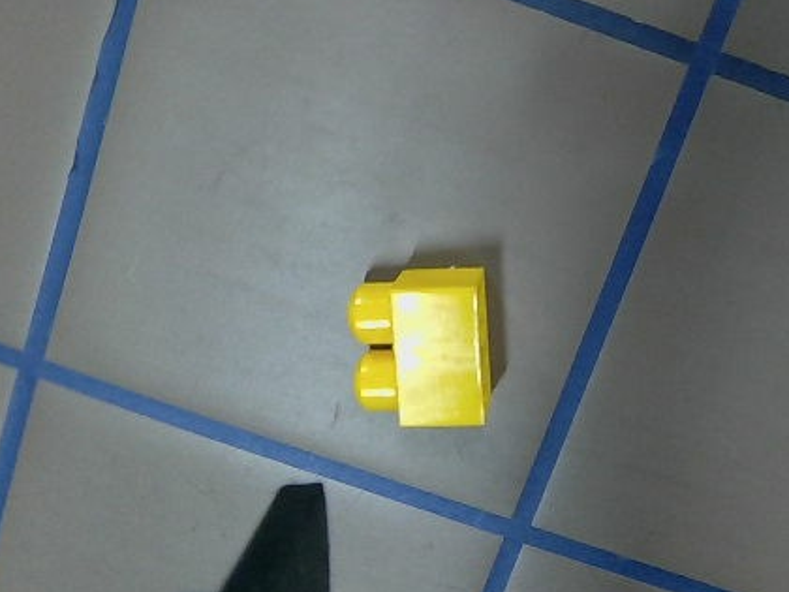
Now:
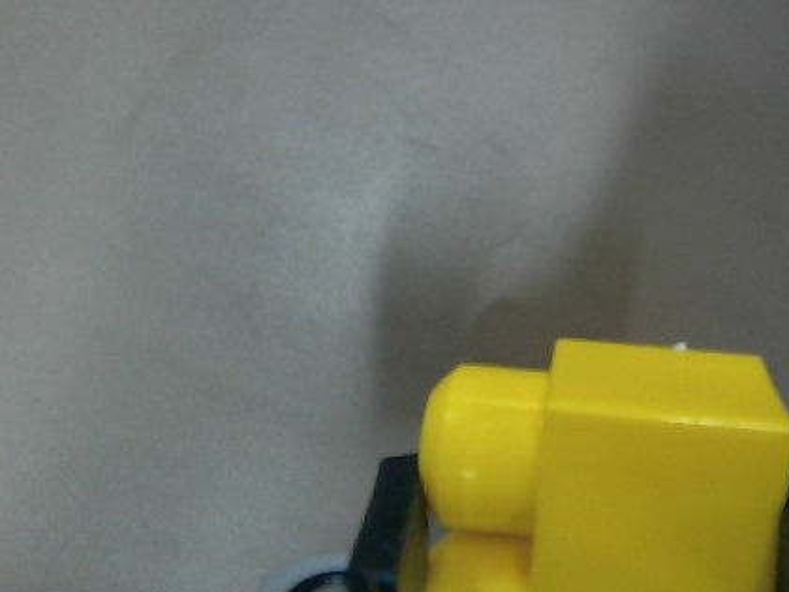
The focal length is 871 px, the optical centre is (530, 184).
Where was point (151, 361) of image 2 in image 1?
[302, 202]
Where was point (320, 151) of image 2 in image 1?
[406, 74]
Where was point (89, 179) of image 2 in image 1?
[267, 91]
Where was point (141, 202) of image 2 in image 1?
[299, 105]
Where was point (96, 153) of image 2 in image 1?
[272, 75]
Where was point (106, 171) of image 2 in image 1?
[277, 87]
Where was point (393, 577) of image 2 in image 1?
on the gripper
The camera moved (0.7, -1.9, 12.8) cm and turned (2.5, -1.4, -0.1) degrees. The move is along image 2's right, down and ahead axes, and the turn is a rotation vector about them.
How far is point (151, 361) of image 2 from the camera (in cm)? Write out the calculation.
Match in image 1: (302, 202)
Lens distortion: small
Corrected for the turn = (302, 202) rotated by (-2.5, 1.4, 0.1) degrees = (324, 239)
Disparity in x = 324 - 151 = 173 px
Pixels from centre = 324 - 530 = -206 px
Depth = (focal length · move right - pixels from centre · move ahead) / disparity = (871 · 0.7 - (-206) · 12.8) / 173 = (609.7 - (-2636.8)) / 173 = 3246.5 / 173 = 18.8 cm
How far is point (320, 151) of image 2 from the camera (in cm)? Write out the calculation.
Match in image 1: (406, 74)
Lens distortion: small
Corrected for the turn = (406, 74) rotated by (-2.5, 1.4, 0.1) degrees = (428, 113)
Disparity in x = 428 - 320 = 108 px
Pixels from centre = 428 - 530 = -102 px
Depth = (focal length · move right - pixels from centre · move ahead) / disparity = (871 · 0.7 - (-102) · 12.8) / 108 = (609.7 - (-1305.6)) / 108 = 1915.3 / 108 = 17.7 cm
